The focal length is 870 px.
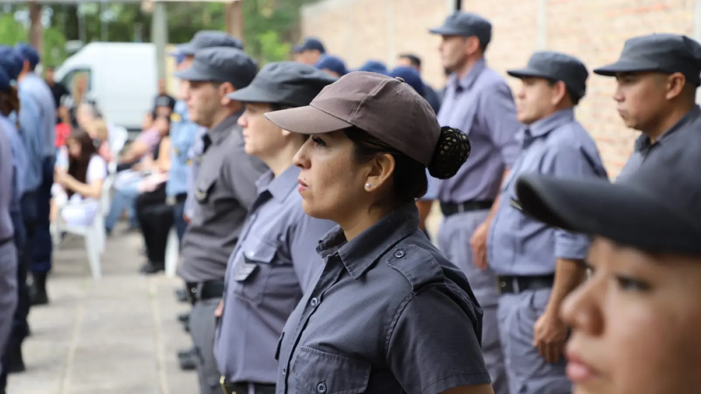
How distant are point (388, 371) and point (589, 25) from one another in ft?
16.7

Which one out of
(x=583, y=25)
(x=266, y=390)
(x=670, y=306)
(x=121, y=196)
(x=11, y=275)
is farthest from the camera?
(x=121, y=196)

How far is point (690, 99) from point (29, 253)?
6.08 m

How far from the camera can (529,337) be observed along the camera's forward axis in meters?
4.13

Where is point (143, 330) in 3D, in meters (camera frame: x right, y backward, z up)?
(-1.78, -7.48, -1.15)

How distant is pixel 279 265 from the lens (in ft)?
9.82

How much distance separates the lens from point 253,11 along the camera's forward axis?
24.5m

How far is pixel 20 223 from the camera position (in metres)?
5.88

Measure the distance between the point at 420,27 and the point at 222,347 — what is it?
11022mm

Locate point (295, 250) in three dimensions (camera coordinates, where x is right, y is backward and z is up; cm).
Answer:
(-18, -290, -18)

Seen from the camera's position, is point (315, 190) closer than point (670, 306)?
No

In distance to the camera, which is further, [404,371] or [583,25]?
[583,25]

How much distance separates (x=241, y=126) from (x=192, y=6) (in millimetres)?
25497

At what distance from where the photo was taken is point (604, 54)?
6.18 m

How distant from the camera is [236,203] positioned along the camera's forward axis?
399 cm

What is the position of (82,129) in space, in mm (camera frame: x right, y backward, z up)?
(-2987, -9688, 751)

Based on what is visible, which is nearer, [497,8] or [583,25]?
[583,25]

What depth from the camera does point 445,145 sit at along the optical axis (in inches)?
86.0

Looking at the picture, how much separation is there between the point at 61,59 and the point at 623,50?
22.0 meters

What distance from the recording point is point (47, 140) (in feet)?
26.6

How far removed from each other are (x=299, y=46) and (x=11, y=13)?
46.0 ft

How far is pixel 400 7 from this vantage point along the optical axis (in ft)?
48.4

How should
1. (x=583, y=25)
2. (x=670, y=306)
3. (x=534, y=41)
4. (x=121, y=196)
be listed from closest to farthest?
(x=670, y=306) → (x=583, y=25) → (x=534, y=41) → (x=121, y=196)
